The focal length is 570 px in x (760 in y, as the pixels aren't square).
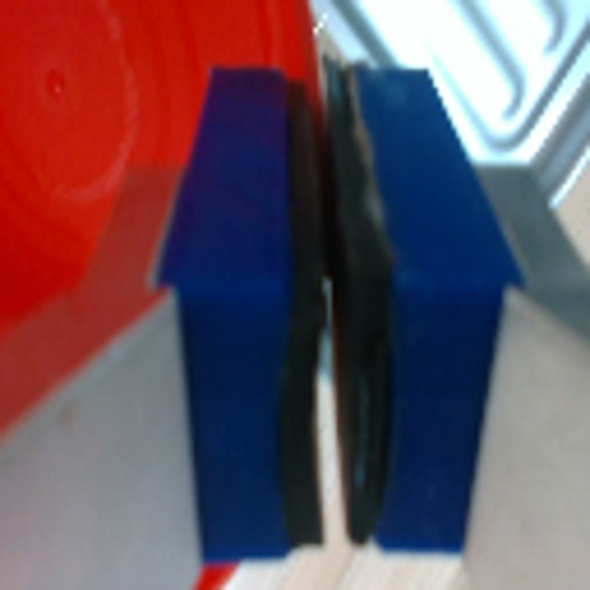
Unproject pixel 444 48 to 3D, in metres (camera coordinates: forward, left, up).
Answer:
(0.301, -0.078, 0.096)

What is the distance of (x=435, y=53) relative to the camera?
0.988 feet

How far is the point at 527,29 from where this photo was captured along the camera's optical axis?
0.303m

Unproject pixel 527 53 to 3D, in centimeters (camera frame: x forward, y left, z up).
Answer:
(30.6, -12.3, 9.6)

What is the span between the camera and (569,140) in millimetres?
323

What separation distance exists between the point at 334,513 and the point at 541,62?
0.773 ft

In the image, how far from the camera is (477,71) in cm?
30.6

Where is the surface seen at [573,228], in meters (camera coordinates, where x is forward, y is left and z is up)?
(0.340, -0.165, 0.029)

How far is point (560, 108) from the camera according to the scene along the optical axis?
1.043 feet

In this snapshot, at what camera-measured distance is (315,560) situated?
37.9 cm

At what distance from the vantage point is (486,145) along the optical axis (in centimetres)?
31.7

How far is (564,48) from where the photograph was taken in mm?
307

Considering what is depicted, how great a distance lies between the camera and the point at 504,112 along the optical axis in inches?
12.33

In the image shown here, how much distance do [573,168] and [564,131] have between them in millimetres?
18

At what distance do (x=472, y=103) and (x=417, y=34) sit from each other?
42 mm
